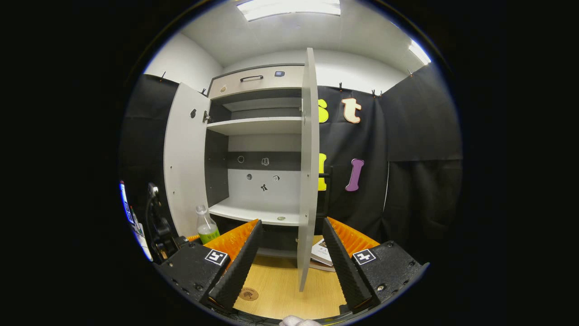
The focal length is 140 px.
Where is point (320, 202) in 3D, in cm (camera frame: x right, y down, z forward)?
(24.4, 25.2, 104.2)

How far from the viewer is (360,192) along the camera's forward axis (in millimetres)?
1043

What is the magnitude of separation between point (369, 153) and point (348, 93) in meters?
0.638

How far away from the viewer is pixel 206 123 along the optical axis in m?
0.533

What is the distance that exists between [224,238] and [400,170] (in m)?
1.228

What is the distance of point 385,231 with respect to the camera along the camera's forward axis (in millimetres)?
947

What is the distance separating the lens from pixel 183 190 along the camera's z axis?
1.382 feet

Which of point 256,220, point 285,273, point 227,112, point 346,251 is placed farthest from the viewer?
point 227,112

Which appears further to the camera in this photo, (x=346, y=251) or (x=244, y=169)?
(x=244, y=169)

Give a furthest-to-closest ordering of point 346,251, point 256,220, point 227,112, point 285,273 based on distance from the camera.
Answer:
point 227,112 > point 285,273 > point 256,220 > point 346,251

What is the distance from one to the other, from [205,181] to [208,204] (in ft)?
0.472

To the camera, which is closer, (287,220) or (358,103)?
(287,220)

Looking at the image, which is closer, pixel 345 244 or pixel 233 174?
pixel 345 244

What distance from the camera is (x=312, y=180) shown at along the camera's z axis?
256mm

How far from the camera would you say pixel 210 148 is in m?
0.611

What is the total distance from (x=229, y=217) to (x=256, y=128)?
501 millimetres

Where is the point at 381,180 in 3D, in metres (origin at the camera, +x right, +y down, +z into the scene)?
(0.811, 0.066, 1.010)

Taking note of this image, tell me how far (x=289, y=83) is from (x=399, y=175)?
1098mm

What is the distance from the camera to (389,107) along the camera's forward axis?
0.793 m

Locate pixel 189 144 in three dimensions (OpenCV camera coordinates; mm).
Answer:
(-425, -143, 444)

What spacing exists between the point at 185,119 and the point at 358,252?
2.121 ft

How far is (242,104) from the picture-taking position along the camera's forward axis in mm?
640

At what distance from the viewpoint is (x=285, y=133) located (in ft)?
2.462
